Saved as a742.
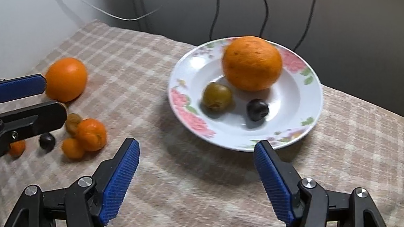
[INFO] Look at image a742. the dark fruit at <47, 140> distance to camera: 19.9 centimetres
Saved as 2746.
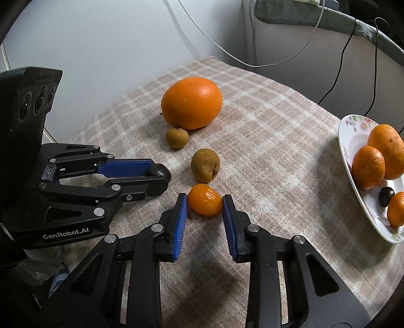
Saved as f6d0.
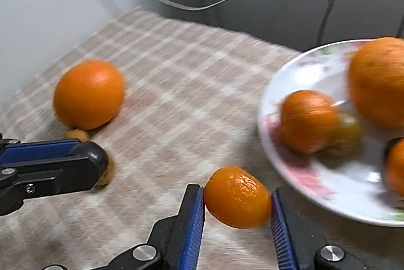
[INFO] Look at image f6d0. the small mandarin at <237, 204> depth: 11.1 centimetres
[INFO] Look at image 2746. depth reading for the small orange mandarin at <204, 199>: 11.2 centimetres
